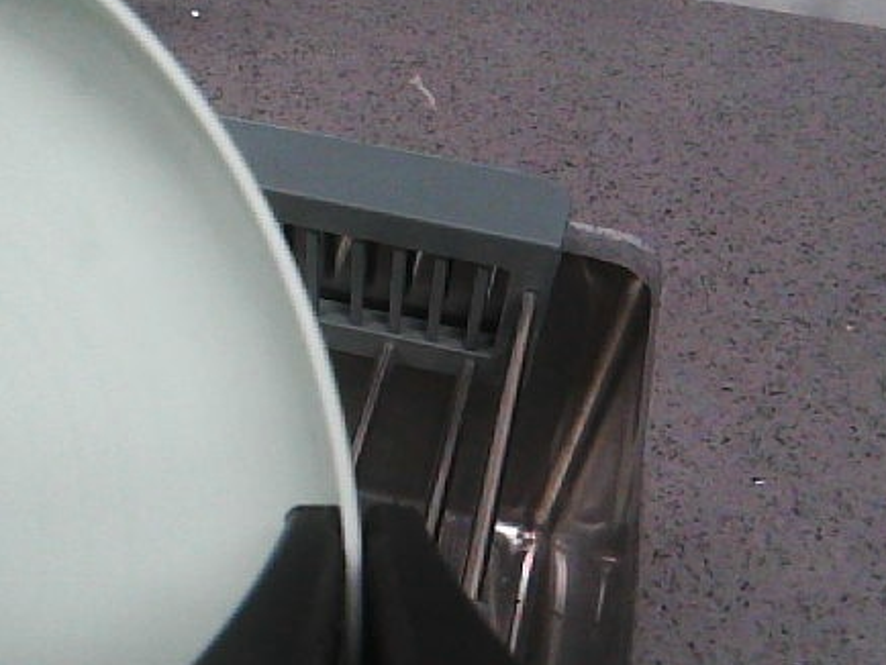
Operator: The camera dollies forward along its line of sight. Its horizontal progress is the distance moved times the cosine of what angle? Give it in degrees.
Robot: 48
